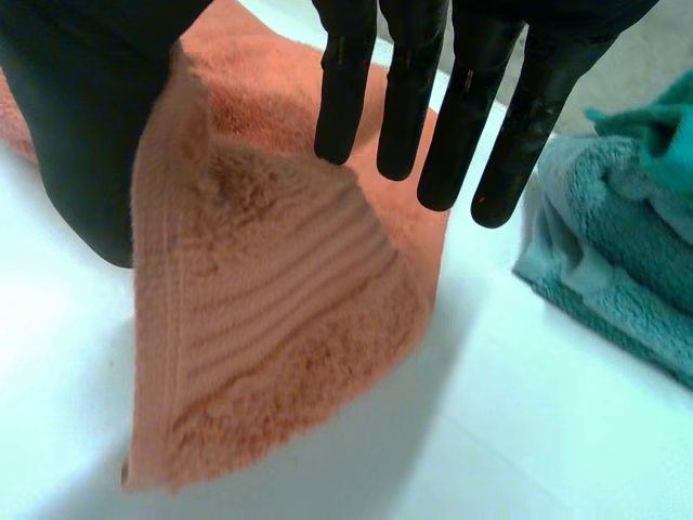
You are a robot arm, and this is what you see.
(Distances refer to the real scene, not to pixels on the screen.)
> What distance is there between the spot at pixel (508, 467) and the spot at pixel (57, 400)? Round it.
The direct distance between the spot at pixel (508, 467) and the spot at pixel (57, 400) works out to 6 inches.
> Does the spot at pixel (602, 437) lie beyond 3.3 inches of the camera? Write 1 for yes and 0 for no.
1
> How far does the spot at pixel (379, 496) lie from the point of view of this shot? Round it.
In camera coordinates, the spot at pixel (379, 496) has a depth of 5 inches.
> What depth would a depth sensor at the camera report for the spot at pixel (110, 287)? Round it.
The photo places the spot at pixel (110, 287) at a depth of 6 inches.
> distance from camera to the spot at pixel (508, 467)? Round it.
In this image, the depth of the spot at pixel (508, 467) is roughly 6 inches.
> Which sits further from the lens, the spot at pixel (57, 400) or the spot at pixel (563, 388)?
Between the spot at pixel (57, 400) and the spot at pixel (563, 388), the one that lies farther from the camera is the spot at pixel (563, 388).
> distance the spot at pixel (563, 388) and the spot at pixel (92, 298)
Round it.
A straight line from the spot at pixel (563, 388) to the spot at pixel (92, 298) would be 8 inches long.
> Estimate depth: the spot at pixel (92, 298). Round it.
From the lens, the spot at pixel (92, 298) is about 6 inches away.
